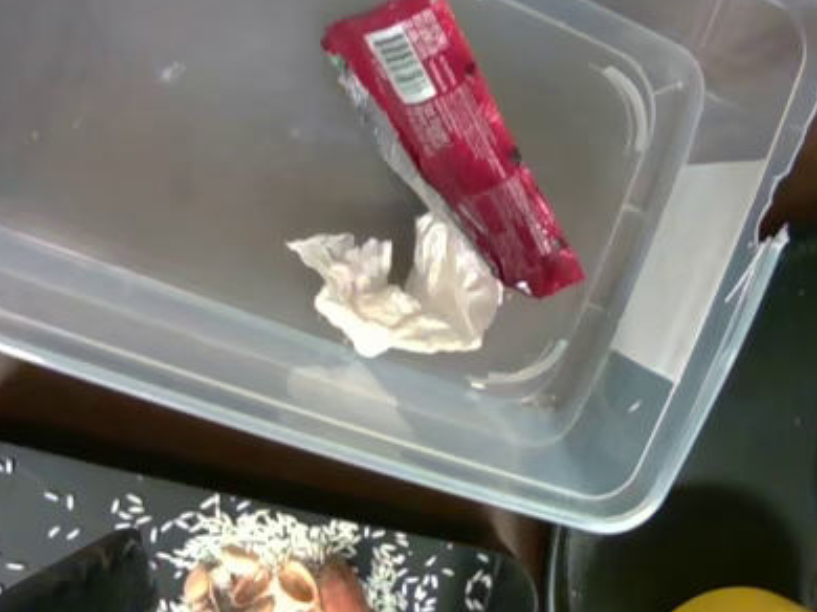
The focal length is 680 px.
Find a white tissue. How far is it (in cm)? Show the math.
Pixel: (426, 319)
Edges: (317, 308), (491, 273)
Size in pixels = √((491 - 317)² + (308 - 273)²) = 177 px
True size ≈ 7.3 cm
Depth = focal length · true size / size in pixels = 680 · 7.3 / 177 = 28.0 cm
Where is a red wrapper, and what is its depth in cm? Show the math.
Pixel: (396, 47)
Edges: (377, 9), (520, 291)
Size in pixels = √((520 - 377)² + (291 - 9)²) = 316 px
True size ≈ 12.7 cm
Depth = focal length · true size / size in pixels = 680 · 12.7 / 316 = 27.3 cm
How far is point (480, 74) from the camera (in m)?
0.293
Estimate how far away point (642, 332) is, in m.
0.272
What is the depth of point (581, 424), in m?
0.302
